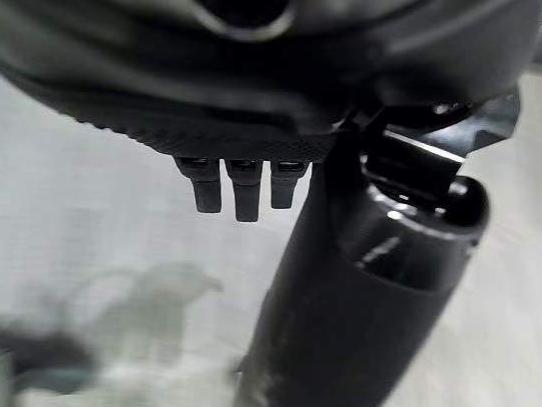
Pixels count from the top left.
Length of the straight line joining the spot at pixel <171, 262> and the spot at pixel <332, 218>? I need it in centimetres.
Approx. 52.7 centimetres.
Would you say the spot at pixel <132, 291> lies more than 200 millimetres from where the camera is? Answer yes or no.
Yes.
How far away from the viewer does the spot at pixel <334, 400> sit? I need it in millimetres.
Approx. 90 millimetres.
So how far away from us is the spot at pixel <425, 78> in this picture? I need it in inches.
Approx. 2.3 inches.
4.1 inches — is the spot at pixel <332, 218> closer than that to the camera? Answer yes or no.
Yes.
